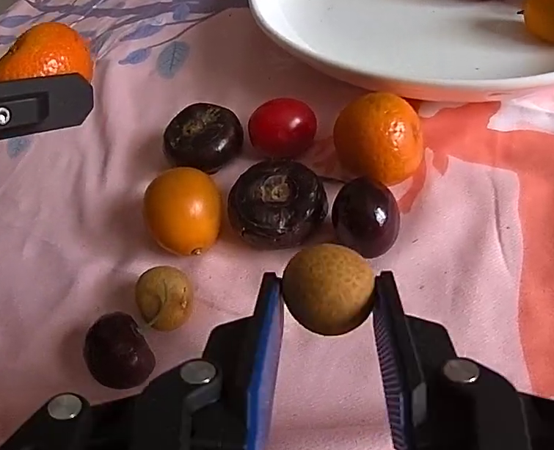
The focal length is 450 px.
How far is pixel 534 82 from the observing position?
16.8 centimetres

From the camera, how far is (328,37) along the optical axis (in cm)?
26.0

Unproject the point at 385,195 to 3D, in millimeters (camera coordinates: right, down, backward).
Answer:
(41, -11, -167)

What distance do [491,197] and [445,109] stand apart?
0.060 meters

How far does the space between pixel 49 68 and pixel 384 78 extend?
13.9cm

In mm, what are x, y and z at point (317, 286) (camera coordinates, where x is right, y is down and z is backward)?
(10, 15, -112)

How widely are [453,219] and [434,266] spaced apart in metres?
0.024

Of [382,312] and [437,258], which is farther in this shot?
[437,258]

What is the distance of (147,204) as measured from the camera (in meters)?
0.191

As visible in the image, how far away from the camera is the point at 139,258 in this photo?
0.207 meters

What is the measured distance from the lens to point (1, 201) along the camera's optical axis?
10.13 inches

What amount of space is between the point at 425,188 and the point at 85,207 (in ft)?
0.583

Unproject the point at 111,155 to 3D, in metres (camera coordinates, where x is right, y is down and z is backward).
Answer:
(-0.099, -0.039, -0.253)

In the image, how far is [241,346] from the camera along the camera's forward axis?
90mm

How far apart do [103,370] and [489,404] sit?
0.448ft

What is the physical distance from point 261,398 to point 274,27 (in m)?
0.206

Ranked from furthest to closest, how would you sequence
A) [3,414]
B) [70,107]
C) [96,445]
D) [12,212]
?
[12,212], [3,414], [70,107], [96,445]

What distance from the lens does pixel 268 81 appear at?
0.852 feet

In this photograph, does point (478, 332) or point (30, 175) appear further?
point (30, 175)

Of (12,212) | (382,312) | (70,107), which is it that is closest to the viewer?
(382,312)

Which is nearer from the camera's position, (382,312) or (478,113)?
(382,312)

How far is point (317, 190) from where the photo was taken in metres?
0.185

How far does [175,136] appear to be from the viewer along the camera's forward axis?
219mm
